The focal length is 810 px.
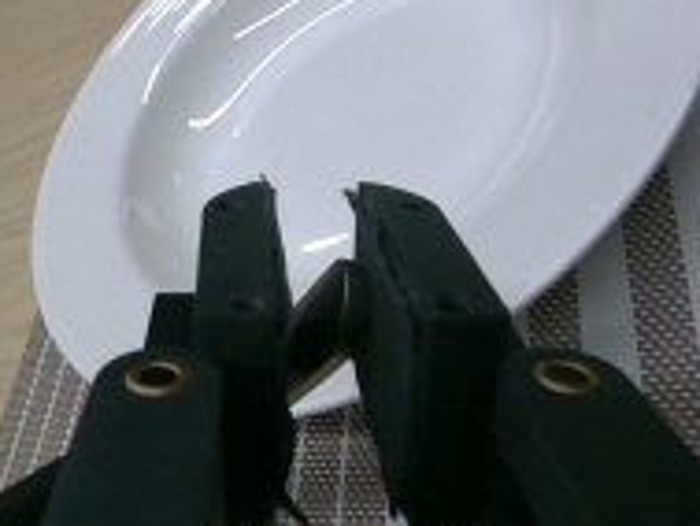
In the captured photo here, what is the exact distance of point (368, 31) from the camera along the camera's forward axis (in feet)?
0.878

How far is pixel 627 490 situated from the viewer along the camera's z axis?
61 mm

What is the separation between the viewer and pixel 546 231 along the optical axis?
0.169m

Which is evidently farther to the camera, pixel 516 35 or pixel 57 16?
pixel 57 16

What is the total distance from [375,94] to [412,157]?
3.2 cm

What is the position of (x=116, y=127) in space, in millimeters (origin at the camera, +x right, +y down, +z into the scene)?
(-82, -47, 273)

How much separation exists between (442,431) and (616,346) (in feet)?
0.369

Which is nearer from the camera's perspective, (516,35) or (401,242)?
(401,242)

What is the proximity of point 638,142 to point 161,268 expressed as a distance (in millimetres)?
137

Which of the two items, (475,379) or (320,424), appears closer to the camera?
(475,379)

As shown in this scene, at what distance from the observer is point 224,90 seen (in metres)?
0.284

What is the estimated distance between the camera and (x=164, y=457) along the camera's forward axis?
0.199ft

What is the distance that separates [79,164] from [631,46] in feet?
0.580

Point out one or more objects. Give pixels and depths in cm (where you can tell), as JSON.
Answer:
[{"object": "plate", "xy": [424, 31], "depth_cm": 25.4}, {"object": "thin handle", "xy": [320, 324]}]

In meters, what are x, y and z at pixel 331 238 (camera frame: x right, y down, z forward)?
(-0.006, -0.007, 0.231)

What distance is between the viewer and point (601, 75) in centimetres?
18.5

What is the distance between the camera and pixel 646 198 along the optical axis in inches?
7.73

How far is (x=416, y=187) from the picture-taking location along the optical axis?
0.224 meters
